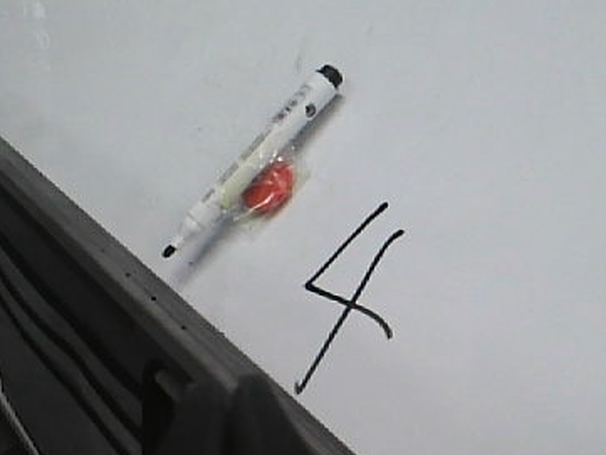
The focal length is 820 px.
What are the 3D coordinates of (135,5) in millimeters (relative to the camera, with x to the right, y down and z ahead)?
(-123, -163, 594)

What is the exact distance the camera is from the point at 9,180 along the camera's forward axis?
0.577 m

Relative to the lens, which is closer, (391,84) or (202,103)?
(391,84)

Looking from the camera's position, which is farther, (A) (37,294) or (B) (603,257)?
(A) (37,294)

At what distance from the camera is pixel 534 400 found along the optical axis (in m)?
0.307

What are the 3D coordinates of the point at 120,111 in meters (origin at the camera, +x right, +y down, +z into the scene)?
(-0.123, -0.078, 0.545)

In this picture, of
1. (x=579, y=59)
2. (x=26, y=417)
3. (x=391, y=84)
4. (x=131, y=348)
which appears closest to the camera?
(x=579, y=59)

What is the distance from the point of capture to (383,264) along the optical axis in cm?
37.0

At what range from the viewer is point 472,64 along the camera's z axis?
39.4cm

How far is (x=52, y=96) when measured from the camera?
23.77 inches

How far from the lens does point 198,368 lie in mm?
396

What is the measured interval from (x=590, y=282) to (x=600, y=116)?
2.86 inches

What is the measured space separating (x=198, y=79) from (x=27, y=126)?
173 mm

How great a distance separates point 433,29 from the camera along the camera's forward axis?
0.418 m

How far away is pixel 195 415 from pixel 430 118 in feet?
1.026

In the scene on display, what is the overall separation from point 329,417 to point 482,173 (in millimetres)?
123

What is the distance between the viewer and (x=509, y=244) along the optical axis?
34.1cm

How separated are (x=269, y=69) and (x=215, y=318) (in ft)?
0.506

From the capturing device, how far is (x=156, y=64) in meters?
0.543

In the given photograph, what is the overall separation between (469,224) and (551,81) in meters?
0.072

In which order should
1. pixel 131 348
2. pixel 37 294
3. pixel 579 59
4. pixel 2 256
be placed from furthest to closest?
pixel 2 256, pixel 37 294, pixel 131 348, pixel 579 59

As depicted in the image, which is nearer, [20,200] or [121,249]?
[121,249]

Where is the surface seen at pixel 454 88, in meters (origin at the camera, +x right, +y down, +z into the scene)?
(0.071, -0.066, 0.394)
